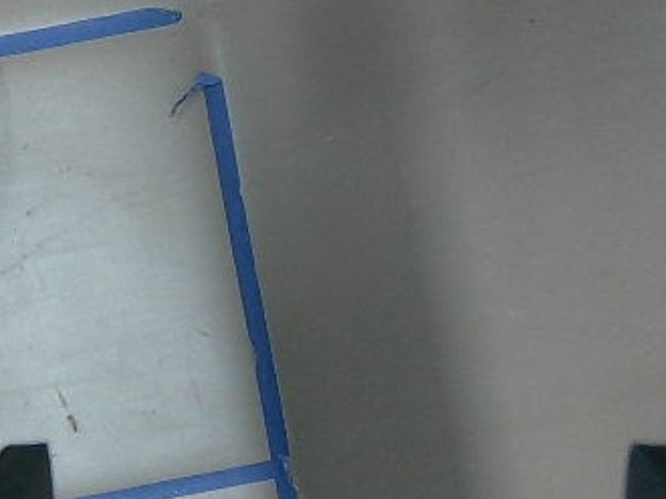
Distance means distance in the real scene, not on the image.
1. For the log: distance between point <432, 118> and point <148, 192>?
5.7 inches
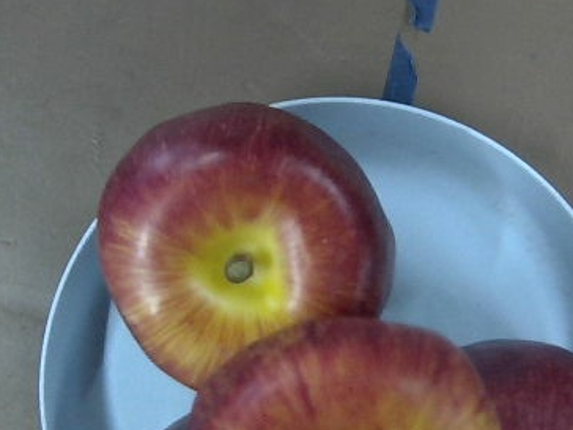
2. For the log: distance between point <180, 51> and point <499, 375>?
5.6 inches
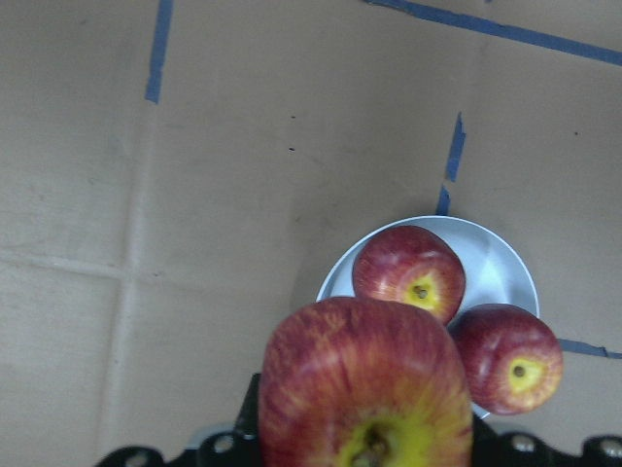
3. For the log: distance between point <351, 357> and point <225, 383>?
10.7 inches
